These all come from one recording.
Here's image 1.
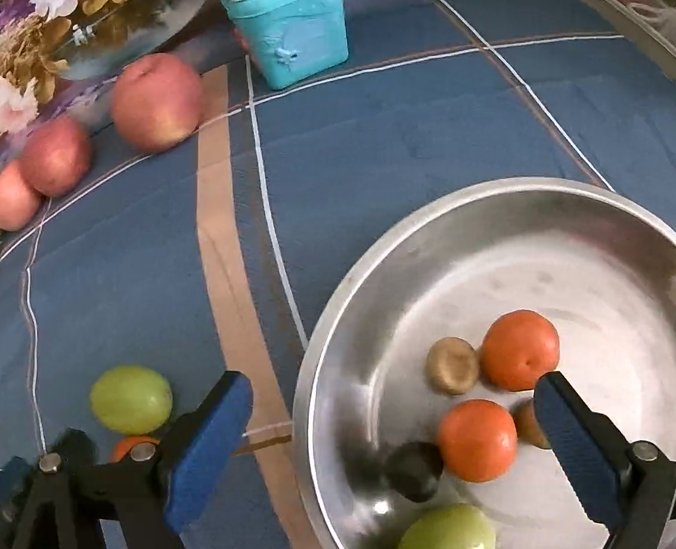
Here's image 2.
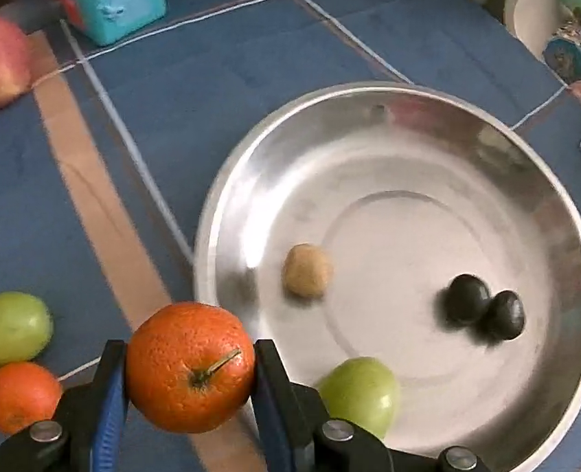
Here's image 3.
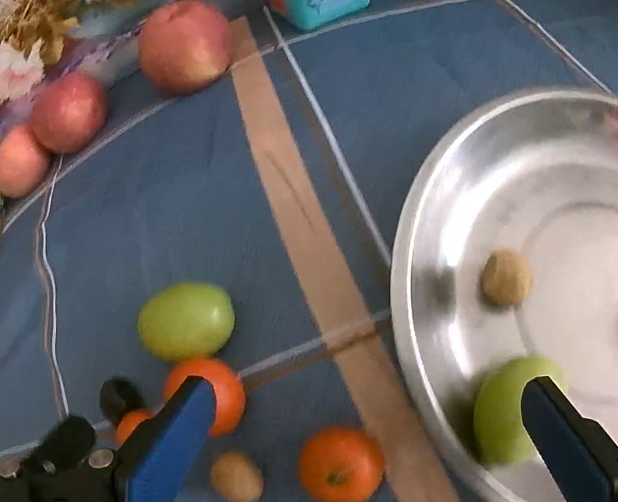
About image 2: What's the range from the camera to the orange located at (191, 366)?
9.9 cm

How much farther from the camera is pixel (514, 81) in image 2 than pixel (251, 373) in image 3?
14.5 cm

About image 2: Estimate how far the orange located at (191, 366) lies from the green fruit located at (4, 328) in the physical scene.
12.6 cm

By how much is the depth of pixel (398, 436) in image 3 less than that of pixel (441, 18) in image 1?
12.1 cm

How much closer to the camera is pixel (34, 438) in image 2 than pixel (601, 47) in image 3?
13.9 cm

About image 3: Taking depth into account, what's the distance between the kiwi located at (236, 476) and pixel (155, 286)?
12.0 cm

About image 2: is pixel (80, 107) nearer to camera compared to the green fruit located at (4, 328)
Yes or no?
No

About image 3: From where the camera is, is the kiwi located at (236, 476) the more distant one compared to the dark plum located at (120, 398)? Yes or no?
No

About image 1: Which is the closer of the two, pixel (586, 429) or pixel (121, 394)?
Pixel (586, 429)

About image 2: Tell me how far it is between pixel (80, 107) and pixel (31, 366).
18.3 cm

